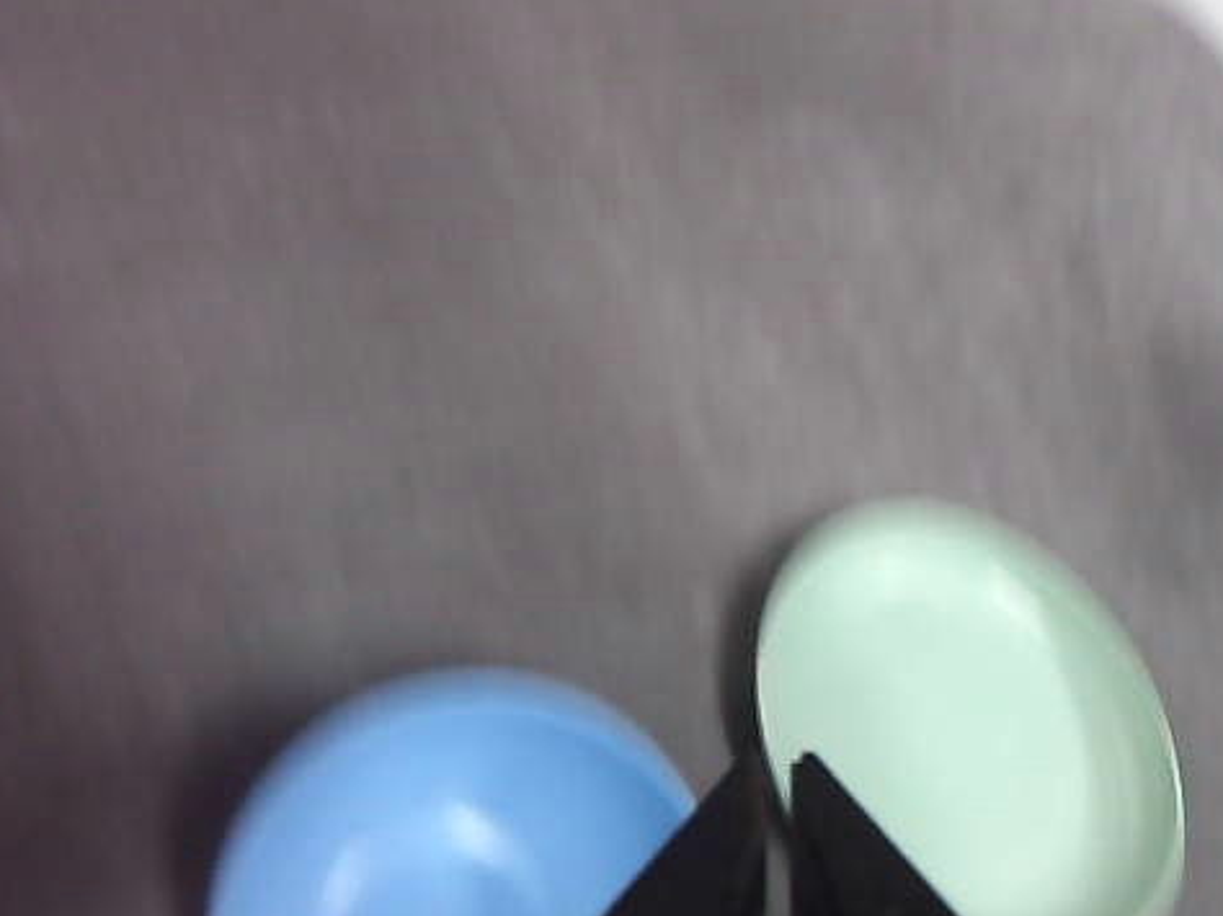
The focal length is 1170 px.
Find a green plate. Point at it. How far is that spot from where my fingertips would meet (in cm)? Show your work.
Where the fingertips would meet: pixel (789, 791), depth ≈ 12.3 cm
Green plate: pixel (935, 656), depth ≈ 50.7 cm
Ahead = object depth − fingertip depth = 50.7 − 12.3 = 38.4 cm
Right of the fingertips ≈ 6.6 cm
Down from the fingertips ≈ 3.4 cm
Distance = √(ahead² + right² + down²) = √(38.4² + 6.6² + 3.4²) = 39.1 cm
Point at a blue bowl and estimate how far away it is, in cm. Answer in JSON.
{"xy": [460, 819], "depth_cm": 37.3}
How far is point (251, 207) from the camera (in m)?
0.470
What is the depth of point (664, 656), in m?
0.449
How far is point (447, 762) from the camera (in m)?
0.366
